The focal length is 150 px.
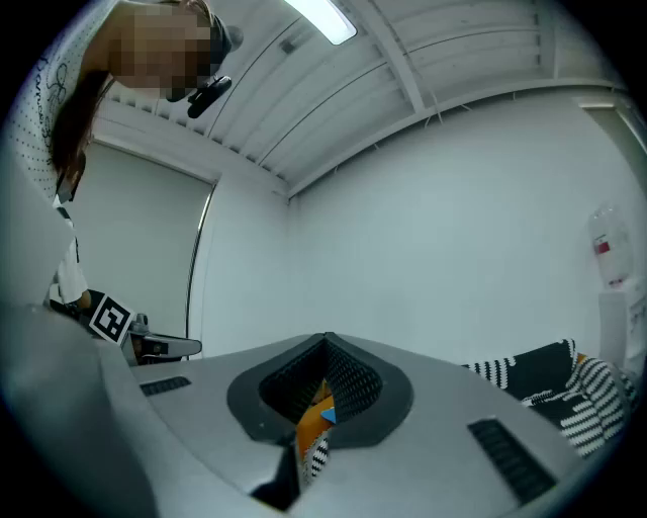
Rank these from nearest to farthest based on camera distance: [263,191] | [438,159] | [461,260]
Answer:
[461,260] → [438,159] → [263,191]

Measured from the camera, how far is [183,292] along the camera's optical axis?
100.5 centimetres

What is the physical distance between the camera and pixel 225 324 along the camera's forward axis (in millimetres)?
1118

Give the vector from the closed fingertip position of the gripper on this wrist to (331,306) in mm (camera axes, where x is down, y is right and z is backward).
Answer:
(365, 58, -1276)

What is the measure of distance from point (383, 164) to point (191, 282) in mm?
2102

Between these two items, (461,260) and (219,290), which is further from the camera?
(219,290)

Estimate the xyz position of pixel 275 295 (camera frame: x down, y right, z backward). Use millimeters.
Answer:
(377, -533, -1576)

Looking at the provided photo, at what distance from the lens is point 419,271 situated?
3.247ft

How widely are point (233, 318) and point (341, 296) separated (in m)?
0.976

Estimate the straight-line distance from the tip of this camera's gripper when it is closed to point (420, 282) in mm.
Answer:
1092

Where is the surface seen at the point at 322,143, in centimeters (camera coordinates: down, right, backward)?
(-133.4, -2.9, -150.1)

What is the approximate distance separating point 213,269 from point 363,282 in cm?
128.5

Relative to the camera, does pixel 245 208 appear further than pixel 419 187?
Yes

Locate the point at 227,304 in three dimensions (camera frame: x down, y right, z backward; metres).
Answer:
(0.378, -0.848, -1.184)

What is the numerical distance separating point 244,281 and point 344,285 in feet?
3.080

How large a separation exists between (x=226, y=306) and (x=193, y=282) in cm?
34.1

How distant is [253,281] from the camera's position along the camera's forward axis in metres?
1.425

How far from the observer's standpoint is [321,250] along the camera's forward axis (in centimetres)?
160.9

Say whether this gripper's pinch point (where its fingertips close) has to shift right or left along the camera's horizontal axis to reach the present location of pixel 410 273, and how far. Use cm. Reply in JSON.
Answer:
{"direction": "right", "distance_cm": 62.1}

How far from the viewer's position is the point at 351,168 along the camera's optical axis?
1.619m

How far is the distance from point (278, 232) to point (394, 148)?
161.5 cm

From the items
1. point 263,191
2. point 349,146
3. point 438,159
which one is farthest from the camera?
point 263,191

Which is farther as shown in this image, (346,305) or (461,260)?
(346,305)

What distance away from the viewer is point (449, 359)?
2.354ft

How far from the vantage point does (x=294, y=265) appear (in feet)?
5.870

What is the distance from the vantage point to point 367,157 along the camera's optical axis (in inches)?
59.32

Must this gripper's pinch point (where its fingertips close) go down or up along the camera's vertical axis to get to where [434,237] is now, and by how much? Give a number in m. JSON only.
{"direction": "up", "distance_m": 0.221}
